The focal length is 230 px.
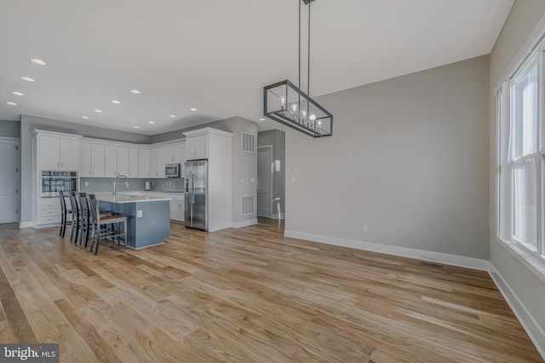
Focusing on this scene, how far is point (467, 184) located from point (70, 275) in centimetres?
556

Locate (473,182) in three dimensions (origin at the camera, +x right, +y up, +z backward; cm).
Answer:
(287, -2, -326)

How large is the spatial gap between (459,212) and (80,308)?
4.79 metres

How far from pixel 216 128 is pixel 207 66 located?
3.20 metres

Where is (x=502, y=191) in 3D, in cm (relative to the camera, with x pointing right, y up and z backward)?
(274, -12, -273)

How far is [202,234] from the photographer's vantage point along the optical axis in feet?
17.4

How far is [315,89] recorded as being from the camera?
438 cm

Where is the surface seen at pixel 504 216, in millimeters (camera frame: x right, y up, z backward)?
(2708, -412, -2676)

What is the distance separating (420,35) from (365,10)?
911 mm

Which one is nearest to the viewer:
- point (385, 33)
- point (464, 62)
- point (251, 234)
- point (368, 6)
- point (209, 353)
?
point (209, 353)

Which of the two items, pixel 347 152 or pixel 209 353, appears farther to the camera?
pixel 347 152

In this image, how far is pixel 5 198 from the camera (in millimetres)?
6367

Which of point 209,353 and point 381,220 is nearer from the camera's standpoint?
point 209,353

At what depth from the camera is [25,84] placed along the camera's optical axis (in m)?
4.11

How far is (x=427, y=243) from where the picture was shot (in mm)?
3594

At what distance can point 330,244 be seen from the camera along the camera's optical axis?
4.51 metres

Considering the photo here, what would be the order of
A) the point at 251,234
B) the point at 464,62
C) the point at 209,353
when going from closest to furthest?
the point at 209,353
the point at 464,62
the point at 251,234

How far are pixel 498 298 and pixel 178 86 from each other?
544 centimetres

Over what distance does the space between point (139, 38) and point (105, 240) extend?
4.06 meters

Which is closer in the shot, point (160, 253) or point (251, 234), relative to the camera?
point (160, 253)

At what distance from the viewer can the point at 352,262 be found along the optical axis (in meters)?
3.54

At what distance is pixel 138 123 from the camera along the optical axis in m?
6.80

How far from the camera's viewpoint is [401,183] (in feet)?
12.5
